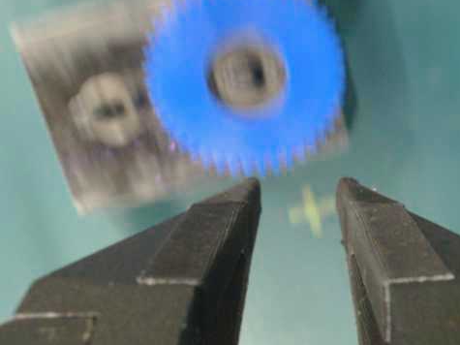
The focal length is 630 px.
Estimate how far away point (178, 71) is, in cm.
27.5
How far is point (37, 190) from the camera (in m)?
0.36
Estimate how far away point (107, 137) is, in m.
0.33
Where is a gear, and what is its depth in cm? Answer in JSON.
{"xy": [244, 67], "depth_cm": 27.6}
